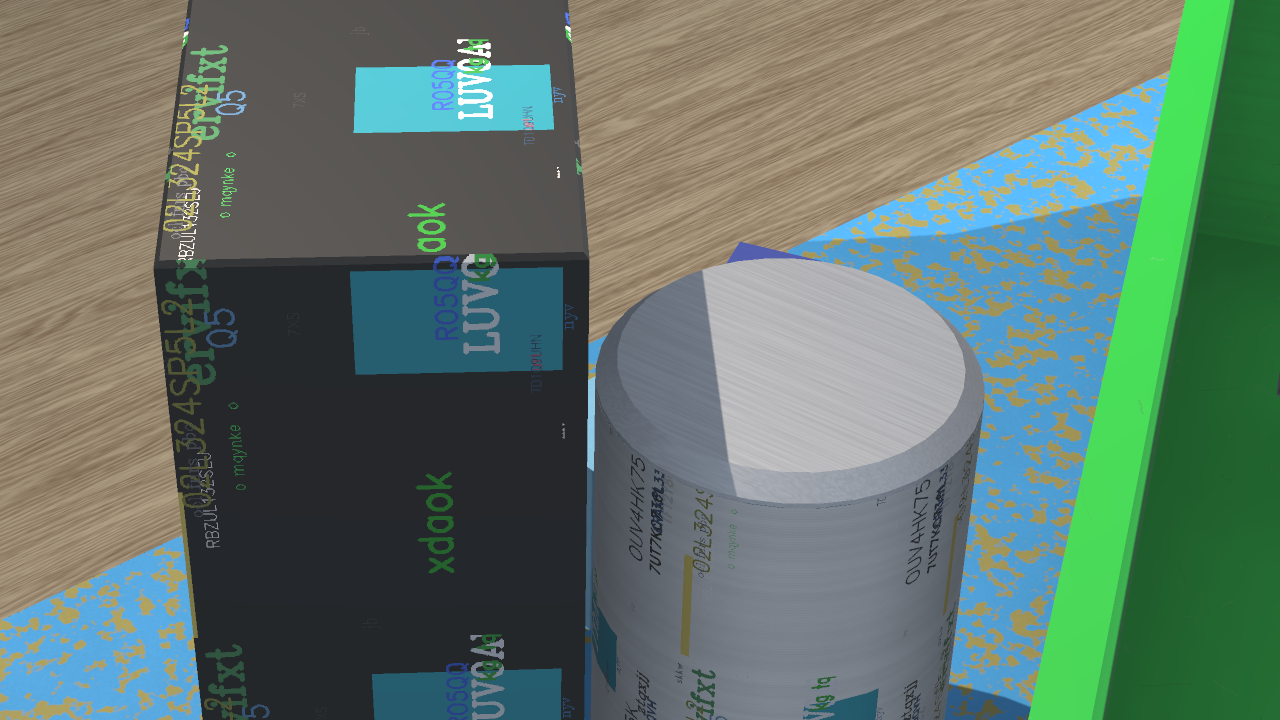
Query: What is the distance between the camera and the surface at (825, 701)?
(A) 78 in
(B) 40 in
(C) 21 in
Result: (C)
Query: Estimate depth: the surface at (495, 0).
(A) 9 in
(B) 17 in
(C) 5 in
(D) 32 in
Result: (B)
Query: How much distance separates the camera from the surface at (158, 410)?
(A) 31 in
(B) 68 in
Result: (B)
Query: Is the surface at (1231, 274) at less than 20 in from the camera?
(A) No
(B) Yes
Result: (A)
